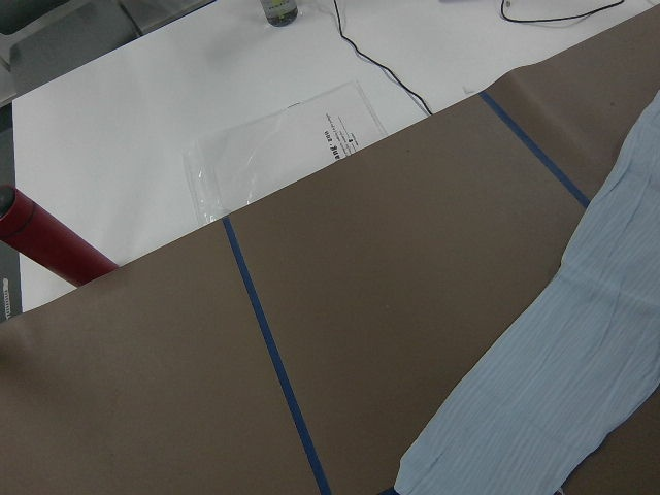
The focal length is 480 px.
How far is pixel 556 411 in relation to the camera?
1.498 feet

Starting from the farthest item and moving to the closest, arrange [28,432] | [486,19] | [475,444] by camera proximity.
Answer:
1. [486,19]
2. [28,432]
3. [475,444]

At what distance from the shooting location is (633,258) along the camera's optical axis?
0.511 metres

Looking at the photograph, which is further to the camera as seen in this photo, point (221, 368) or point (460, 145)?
point (460, 145)

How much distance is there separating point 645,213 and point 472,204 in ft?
0.607

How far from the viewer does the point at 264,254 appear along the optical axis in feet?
2.028

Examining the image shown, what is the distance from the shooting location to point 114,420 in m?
0.551

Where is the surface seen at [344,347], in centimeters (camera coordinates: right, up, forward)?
(1.6, -10.8, 53.5)

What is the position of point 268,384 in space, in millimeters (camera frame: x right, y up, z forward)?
(-69, -149, 533)

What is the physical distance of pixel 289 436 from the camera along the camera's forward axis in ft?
1.641

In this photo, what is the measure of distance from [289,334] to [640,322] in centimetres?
36.7

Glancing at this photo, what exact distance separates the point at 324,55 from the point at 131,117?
41.1 centimetres

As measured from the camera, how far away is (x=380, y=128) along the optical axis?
819 mm

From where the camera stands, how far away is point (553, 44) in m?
0.829

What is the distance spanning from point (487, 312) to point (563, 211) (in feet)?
0.512

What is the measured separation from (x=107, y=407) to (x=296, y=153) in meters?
0.488

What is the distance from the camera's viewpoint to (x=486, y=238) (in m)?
0.561

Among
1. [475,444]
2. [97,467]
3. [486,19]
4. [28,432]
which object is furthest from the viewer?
[486,19]

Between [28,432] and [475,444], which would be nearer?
[475,444]

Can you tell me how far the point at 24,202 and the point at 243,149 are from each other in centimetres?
36.7

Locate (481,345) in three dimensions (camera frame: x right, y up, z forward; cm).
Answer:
(15.8, -10.0, 50.3)

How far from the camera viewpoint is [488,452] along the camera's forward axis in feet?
1.485
